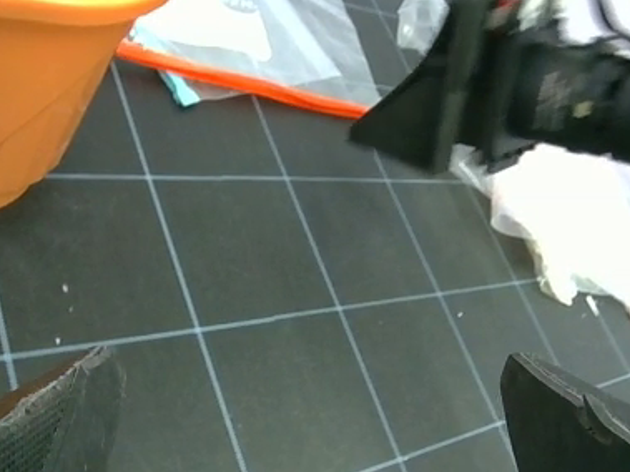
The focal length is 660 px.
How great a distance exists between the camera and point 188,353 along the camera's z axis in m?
0.367

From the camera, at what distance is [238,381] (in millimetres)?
375

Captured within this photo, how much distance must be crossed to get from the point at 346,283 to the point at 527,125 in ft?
0.542

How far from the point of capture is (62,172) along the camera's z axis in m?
0.389

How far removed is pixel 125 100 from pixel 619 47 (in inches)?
11.94

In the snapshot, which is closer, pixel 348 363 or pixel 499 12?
pixel 499 12

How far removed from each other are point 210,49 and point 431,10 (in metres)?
0.278

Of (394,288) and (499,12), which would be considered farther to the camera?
(394,288)

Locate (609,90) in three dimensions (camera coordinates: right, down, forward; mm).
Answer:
(153, -75, 342)

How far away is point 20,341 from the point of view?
0.322 metres

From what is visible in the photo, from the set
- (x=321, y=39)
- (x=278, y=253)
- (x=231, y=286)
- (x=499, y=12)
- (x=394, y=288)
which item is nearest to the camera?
(x=499, y=12)

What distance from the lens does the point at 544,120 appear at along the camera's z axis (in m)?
0.363

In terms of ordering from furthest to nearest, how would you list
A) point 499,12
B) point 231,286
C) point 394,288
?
point 394,288 → point 231,286 → point 499,12

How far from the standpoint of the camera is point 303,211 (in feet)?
1.574

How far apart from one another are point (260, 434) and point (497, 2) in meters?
0.271

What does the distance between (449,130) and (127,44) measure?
0.764ft

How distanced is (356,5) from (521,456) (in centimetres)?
61.6

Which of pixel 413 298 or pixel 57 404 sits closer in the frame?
pixel 57 404

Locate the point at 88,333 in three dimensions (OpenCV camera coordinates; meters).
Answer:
(-0.119, 0.052, 0.343)

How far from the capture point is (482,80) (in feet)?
1.226

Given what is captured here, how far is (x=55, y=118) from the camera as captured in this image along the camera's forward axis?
0.297 m

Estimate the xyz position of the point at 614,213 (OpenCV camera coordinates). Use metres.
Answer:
(0.335, -0.025, 0.725)

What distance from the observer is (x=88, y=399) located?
12.7 cm
